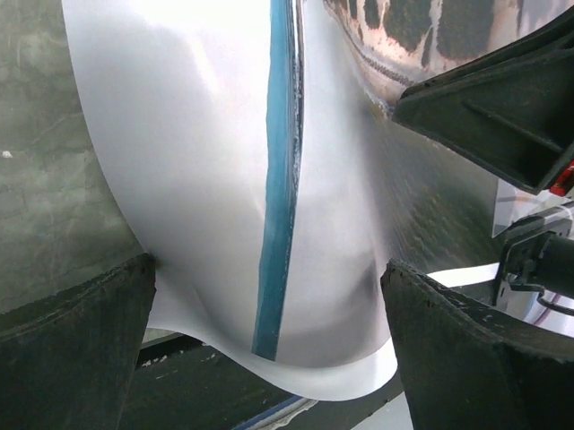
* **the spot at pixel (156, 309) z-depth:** 16.1 cm
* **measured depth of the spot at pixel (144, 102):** 13.6 cm
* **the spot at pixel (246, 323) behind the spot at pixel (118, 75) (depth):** 6.2 cm
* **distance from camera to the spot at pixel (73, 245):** 13.5 cm
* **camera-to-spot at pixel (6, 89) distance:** 11.2 cm
